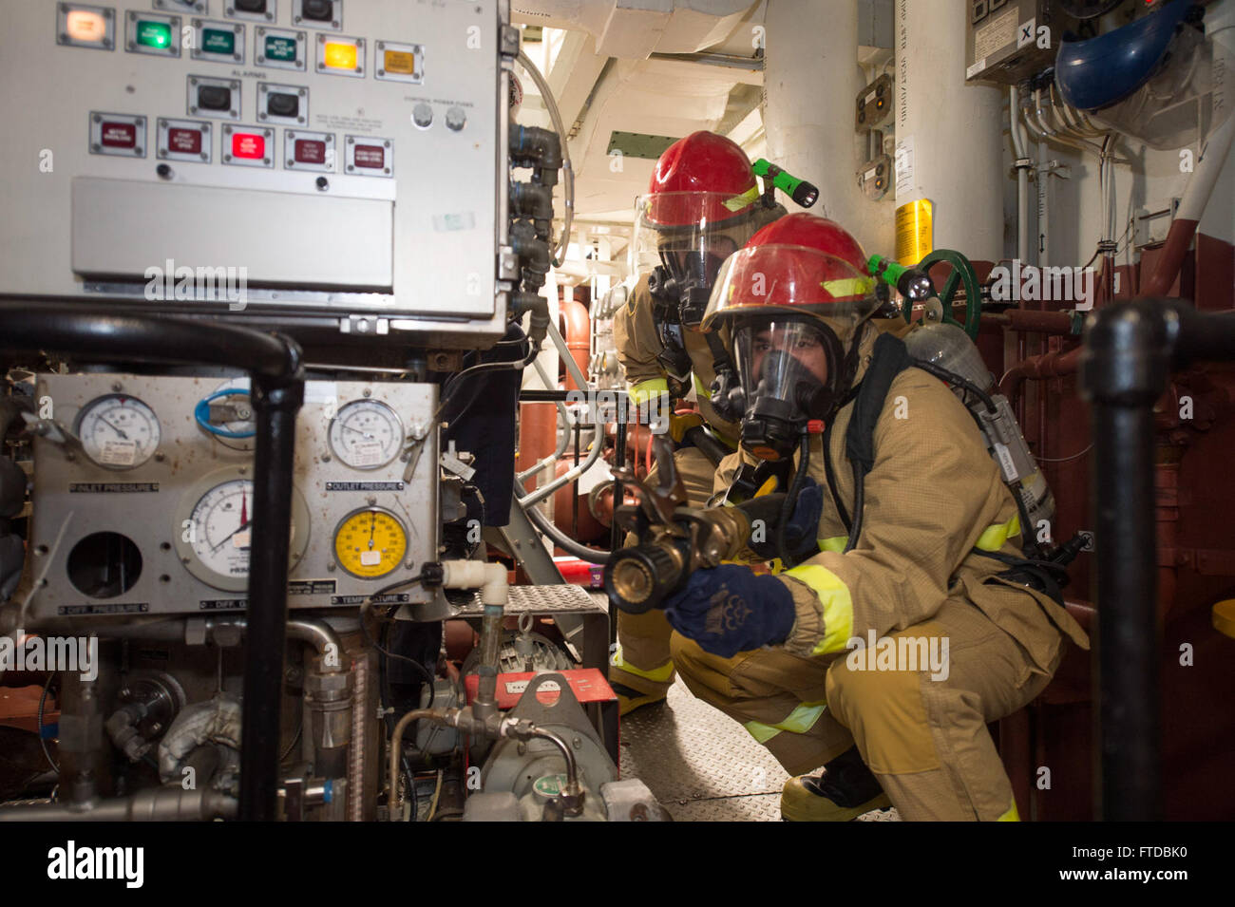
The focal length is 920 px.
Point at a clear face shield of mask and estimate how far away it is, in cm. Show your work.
Location: (783, 380)
Edges: (766, 458), (797, 317)
Span in the image = sqrt((797 - 766)**2 + (458 - 317)**2) = 144 px
Actual span ~ 28.6 cm
Depth = focal length * actual span / span in the image = 920 * 28.6 / 144 = 182.7 cm
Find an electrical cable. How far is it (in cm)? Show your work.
Location: (566, 155)
Edges: (522, 50), (560, 266)
Span in the image = sqrt((560 - 522)**2 + (266 - 50)**2) = 219 px
Actual span ~ 37.1 cm
Depth = focal length * actual span / span in the image = 920 * 37.1 / 219 = 155.9 cm
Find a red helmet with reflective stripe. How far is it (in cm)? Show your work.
Location: (797, 275)
Edges: (716, 281), (864, 271)
Span in the image = sqrt((864 - 716)**2 + (281 - 271)**2) = 148 px
Actual span ~ 30.3 cm
Depth = focal length * actual span / span in the image = 920 * 30.3 / 148 = 188.4 cm
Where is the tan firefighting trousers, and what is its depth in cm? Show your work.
Location: (883, 709)
Edges: (683, 680), (1028, 702)
Span in the image = sqrt((1028 - 683)**2 + (702 - 680)**2) = 346 px
Actual span ~ 62.7 cm
Depth = focal length * actual span / span in the image = 920 * 62.7 / 346 = 166.7 cm
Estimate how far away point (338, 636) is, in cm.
136.6
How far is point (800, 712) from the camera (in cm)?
202.1
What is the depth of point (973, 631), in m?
1.713
